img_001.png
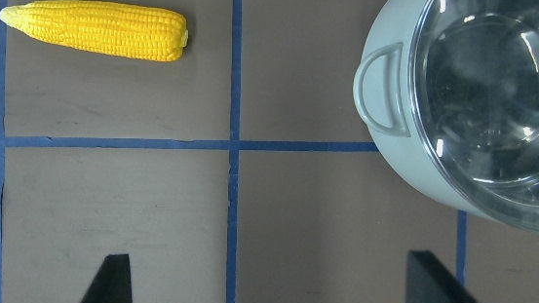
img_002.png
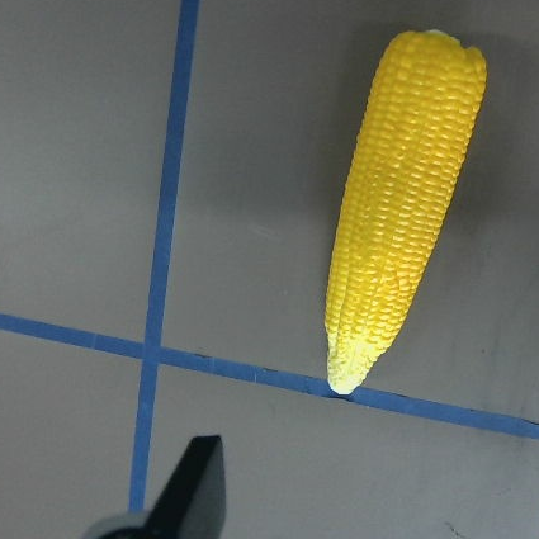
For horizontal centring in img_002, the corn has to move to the left.
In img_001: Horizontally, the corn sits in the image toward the left.
